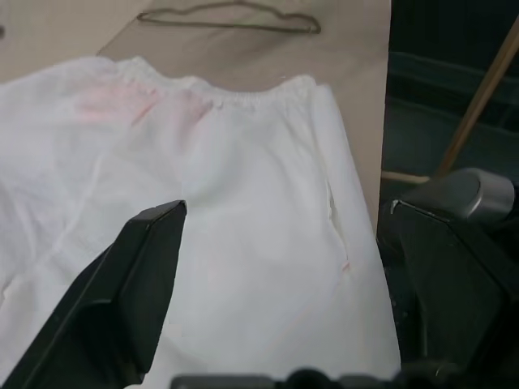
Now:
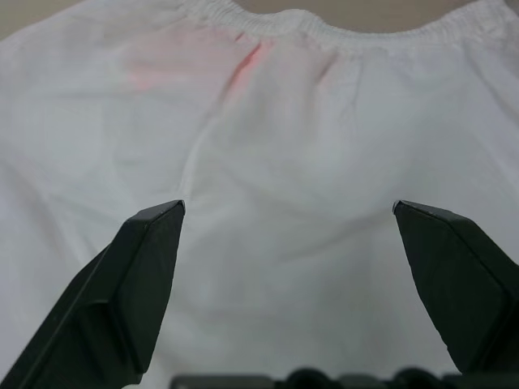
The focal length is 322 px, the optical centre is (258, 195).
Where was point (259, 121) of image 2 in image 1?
[149, 144]
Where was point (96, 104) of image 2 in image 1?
[51, 132]
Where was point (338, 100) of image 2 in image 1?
[201, 132]
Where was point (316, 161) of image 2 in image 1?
[176, 167]
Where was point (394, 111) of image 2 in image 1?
[232, 140]
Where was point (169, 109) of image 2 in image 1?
[97, 136]
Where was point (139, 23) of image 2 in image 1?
[90, 80]
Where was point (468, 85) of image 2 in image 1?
[280, 125]
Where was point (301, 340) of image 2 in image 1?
hidden
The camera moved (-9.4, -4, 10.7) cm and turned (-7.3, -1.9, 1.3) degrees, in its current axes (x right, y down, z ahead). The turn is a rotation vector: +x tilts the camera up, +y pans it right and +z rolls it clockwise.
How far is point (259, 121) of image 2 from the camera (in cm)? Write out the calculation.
In image 1: (149, 144)
Lens distortion: small
Without the rotation = (149, 144) rotated by (7.3, 1.9, -1.3) degrees = (156, 104)
Shift in x = 156 - 259 = -103 px
Pixels from centre = 156 - 258 = -102 px
Depth = (focal length × move right - pixels from centre × move ahead) / shift = (322 × (-9.4) - (-102) × 10.7) / (-103) = (-3026.8 - (-1091.4)) / (-103) = -1935.4 / (-103) = 18.8 cm
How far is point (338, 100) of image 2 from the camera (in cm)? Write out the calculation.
In image 1: (201, 132)
Lens distortion: small
Without the rotation = (201, 132) rotated by (7.3, 1.9, -1.3) degrees = (208, 90)
Shift in x = 208 - 338 = -130 px
Pixels from centre = 208 - 258 = -50 px
Depth = (focal length × move right - pixels from centre × move ahead) / shift = (322 × (-9.4) - (-50) × 10.7) / (-130) = (-3026.8 - (-535)) / (-130) = -2491.8 / (-130) = 19.2 cm
